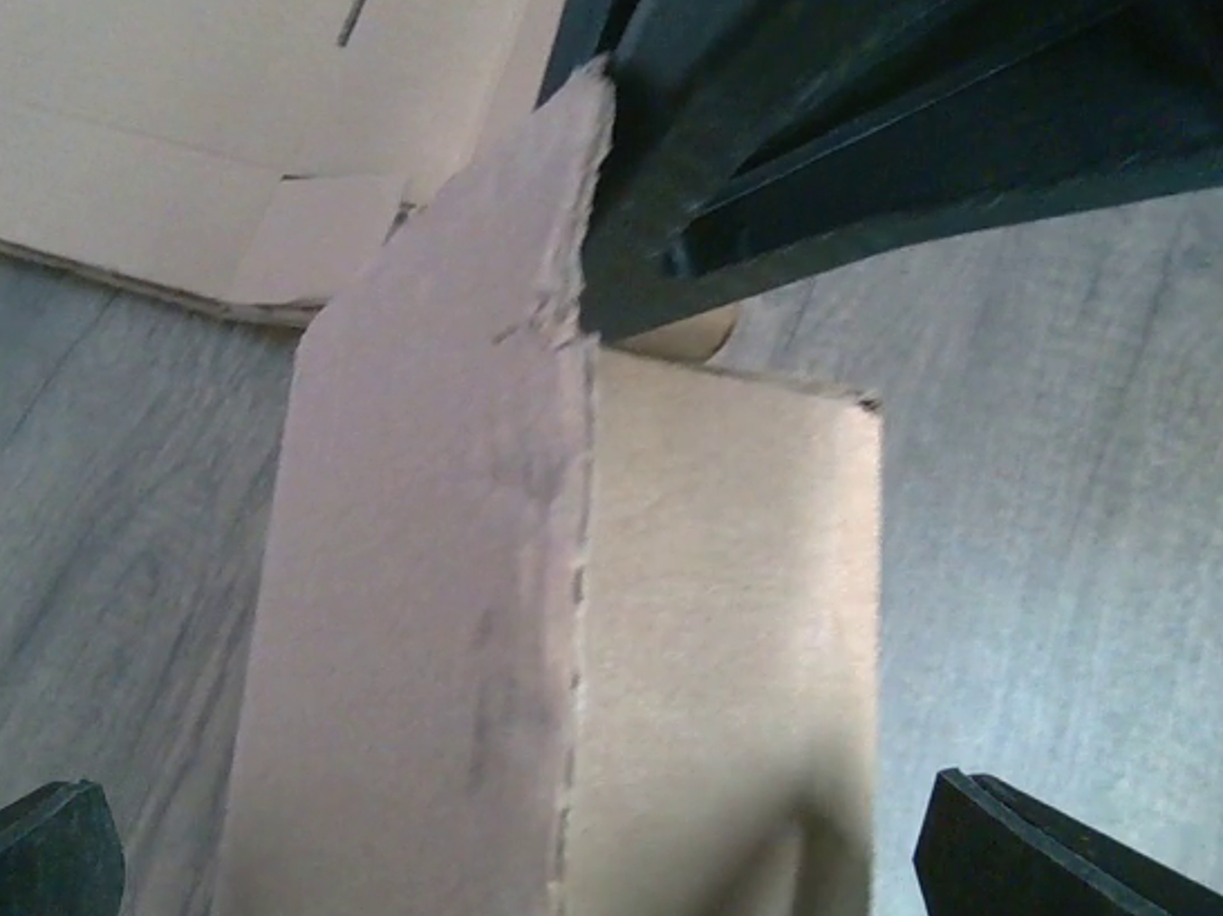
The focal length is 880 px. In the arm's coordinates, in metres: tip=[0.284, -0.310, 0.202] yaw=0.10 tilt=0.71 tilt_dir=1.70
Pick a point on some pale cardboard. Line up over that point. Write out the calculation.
Pale cardboard: at (164, 128)
Where the gripper would land: (538, 786)
Gap right in the image: about -0.140 m
Gap up in the image: about 0.241 m
Image right, in the arm's axes = (cos(yaw), sin(yaw)) = (cos(0.10), sin(0.10)) = (0.995, 0.100)
Image up, in the arm's axes = (-sin(yaw), cos(yaw)) = (-0.100, 0.995)
Move = gap right * image right + gap up * image up = -0.140 * (0.995, 0.100) + 0.241 * (-0.100, 0.995) = (-0.163, 0.226) m
New position = tip + move = (0.284, -0.310) + (-0.163, 0.226) = (0.121, -0.084) m
Length of the move = sqrt((-0.163)^2 + 0.226^2) = 0.279 m
Lined up before moving (within 0.02 m)? 0.279 >= 0.02, so no
